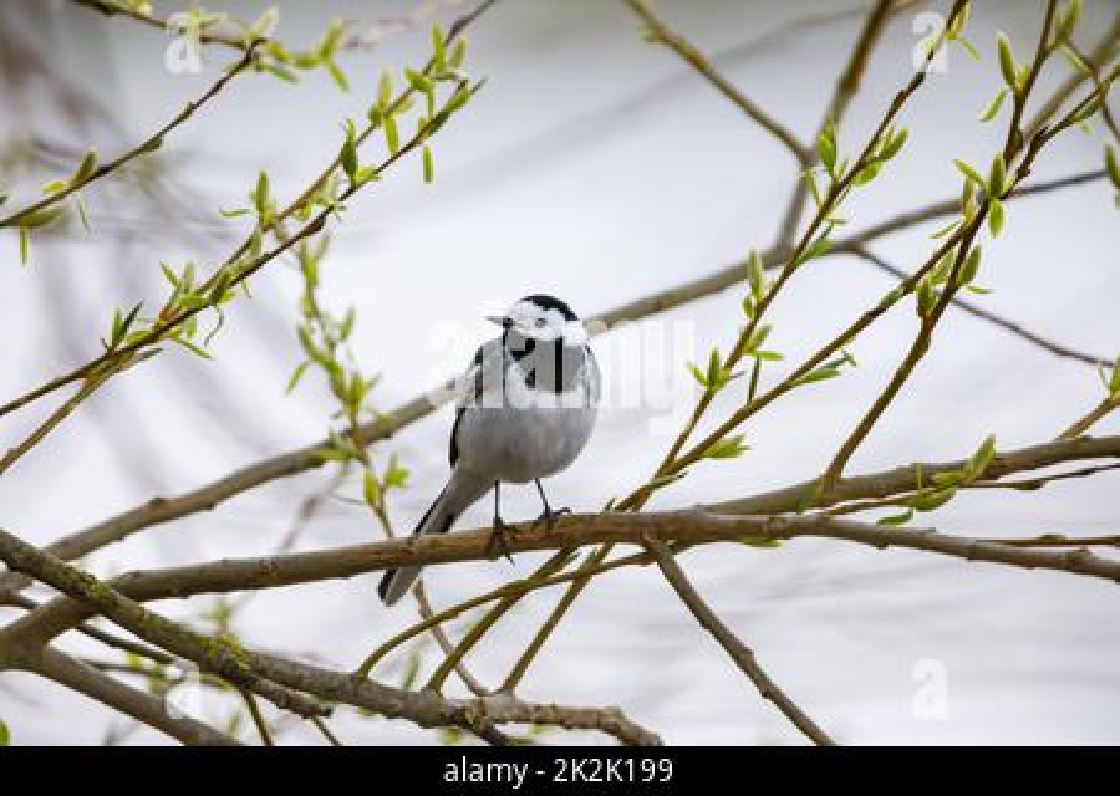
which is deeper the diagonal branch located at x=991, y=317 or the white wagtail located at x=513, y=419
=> white wagtail
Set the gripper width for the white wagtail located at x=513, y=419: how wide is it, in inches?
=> 2.3
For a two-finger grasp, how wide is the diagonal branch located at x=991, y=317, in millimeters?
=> 3
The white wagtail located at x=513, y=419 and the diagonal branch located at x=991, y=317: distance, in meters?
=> 0.217
